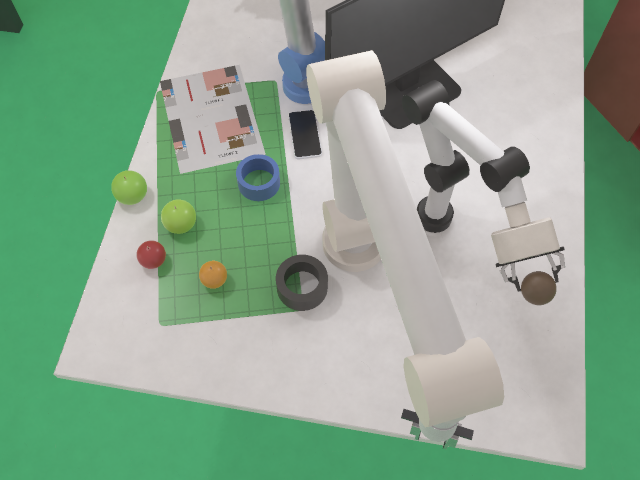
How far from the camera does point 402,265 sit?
43.69 inches

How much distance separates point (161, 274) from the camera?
1551mm

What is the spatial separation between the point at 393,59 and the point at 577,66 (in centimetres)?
54.8

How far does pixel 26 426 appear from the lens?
2.323 m

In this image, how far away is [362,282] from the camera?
1544mm

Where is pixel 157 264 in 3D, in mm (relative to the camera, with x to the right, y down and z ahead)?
(-353, 53, 1526)

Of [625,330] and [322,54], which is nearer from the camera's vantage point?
[322,54]

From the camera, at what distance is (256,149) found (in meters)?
1.711

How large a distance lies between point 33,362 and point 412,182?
5.034 ft

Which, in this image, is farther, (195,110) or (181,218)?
(195,110)

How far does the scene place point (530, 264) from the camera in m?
1.566

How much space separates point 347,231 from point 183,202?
0.387 metres

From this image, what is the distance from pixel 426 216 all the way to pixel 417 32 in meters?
0.422

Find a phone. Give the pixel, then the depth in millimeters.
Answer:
(305, 134), 1724 millimeters

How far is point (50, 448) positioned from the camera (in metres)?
2.289

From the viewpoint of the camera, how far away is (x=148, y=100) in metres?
2.972

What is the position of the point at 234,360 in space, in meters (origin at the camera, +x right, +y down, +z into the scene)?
(-0.178, 0.251, 1.459)

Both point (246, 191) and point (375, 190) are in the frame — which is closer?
point (375, 190)
